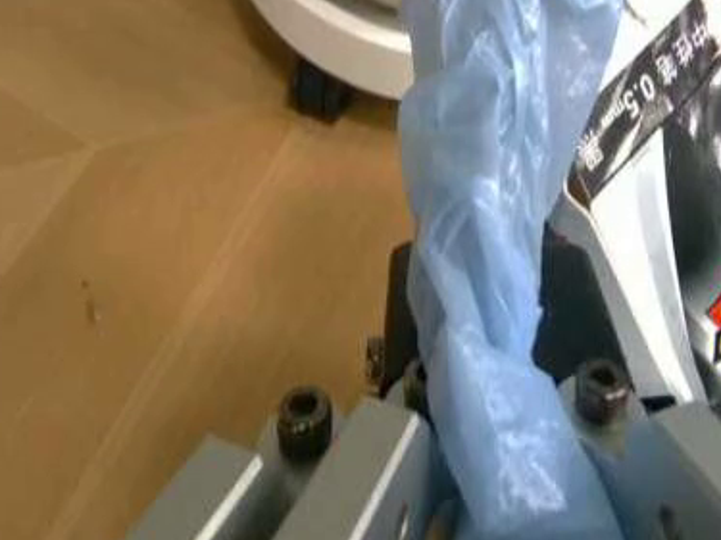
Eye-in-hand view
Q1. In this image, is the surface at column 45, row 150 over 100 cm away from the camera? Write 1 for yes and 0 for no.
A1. 0

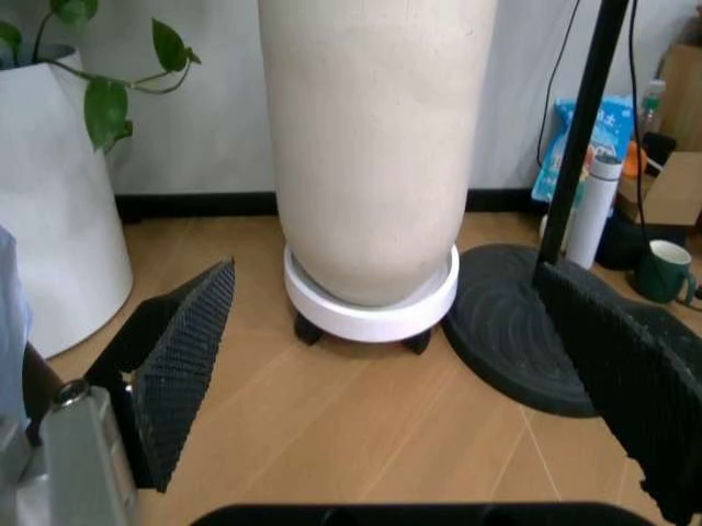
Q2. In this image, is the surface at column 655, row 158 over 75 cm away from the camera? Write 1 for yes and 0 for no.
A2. 1

